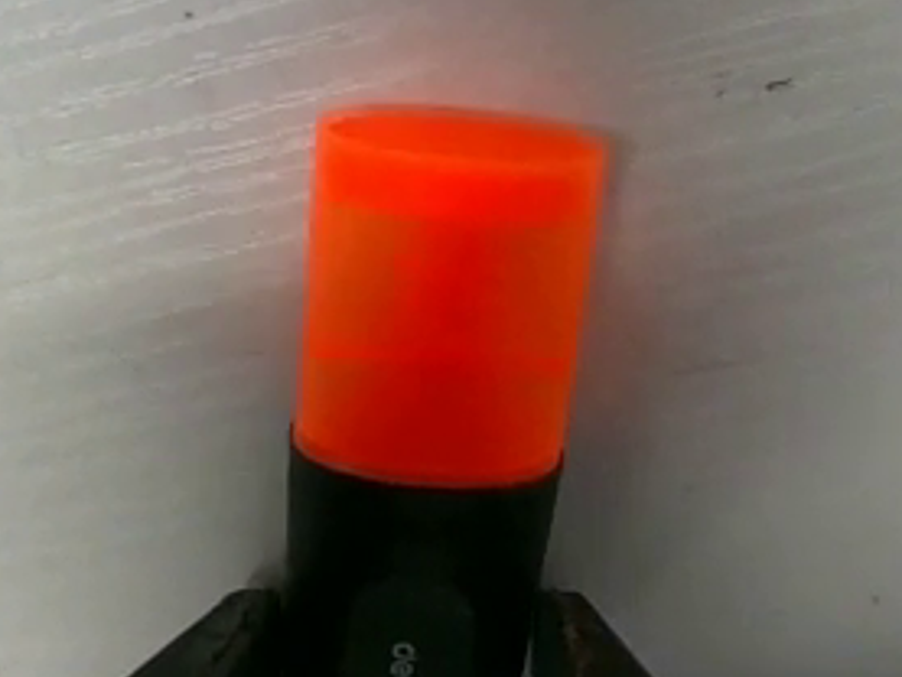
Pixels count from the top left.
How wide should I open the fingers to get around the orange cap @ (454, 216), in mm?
27 millimeters
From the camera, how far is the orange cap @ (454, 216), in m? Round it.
0.11 meters
